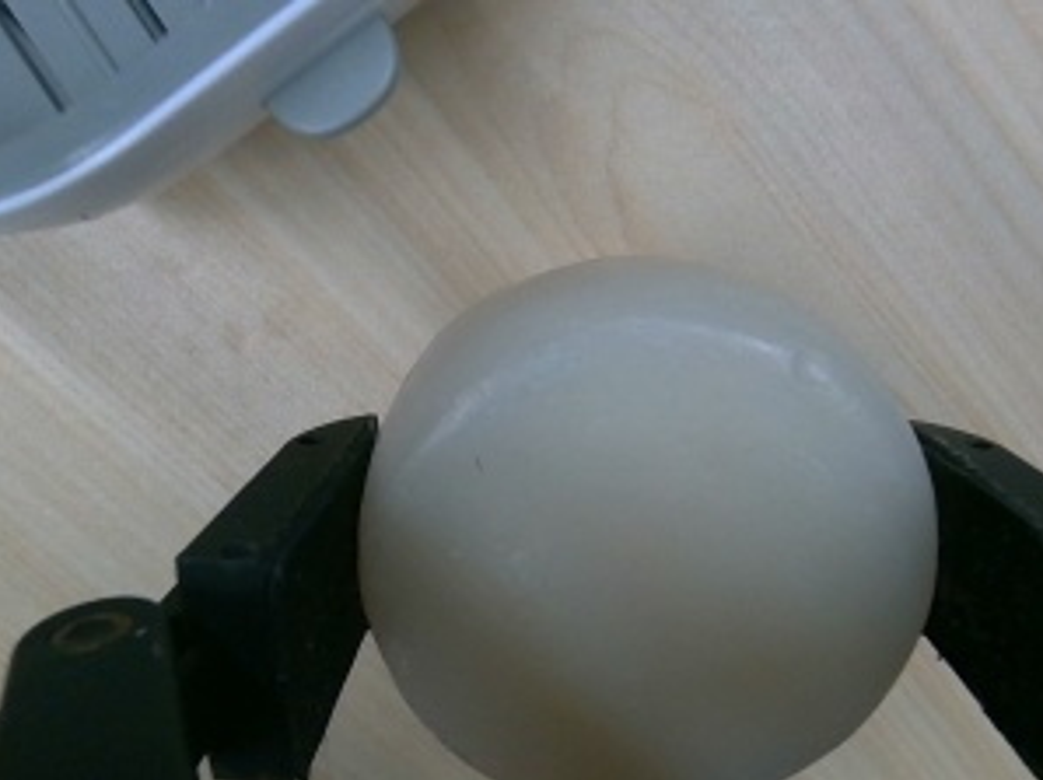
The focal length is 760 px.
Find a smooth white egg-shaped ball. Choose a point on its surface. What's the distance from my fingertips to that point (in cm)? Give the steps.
Where the fingertips would meet: at (625, 463), depth ≈ 11.2 cm
Smooth white egg-shaped ball: at (652, 526), depth ≈ 7.6 cm
Ahead = object depth - fingertip depth = 7.6 - 11.2 = -3.6 cm
Right of the fingertips ≈ 0.0 cm
Down from the fingertips ≈ 0.4 cm
Straight-line distance = √(ahead² + right² + down²) = √((-3.6)² + 0.0² + 0.4²) = 3.6 cm
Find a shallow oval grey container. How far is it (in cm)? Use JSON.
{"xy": [22, 110], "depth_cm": 11.0}
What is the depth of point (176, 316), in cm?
15.0
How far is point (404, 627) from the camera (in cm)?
8.2
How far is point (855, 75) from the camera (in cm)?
14.7
